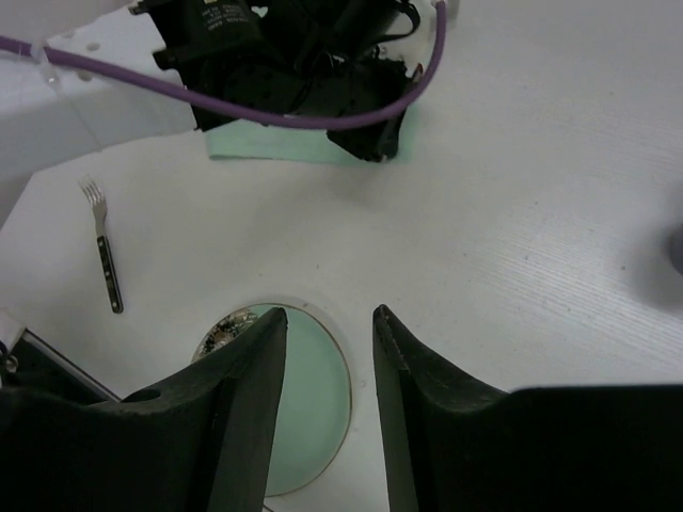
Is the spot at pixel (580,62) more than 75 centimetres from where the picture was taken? no
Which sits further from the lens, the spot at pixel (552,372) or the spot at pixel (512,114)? the spot at pixel (512,114)
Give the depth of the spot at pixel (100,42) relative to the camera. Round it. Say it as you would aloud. twenty-three centimetres
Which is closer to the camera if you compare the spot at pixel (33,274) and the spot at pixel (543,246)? the spot at pixel (543,246)
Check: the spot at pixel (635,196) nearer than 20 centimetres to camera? no
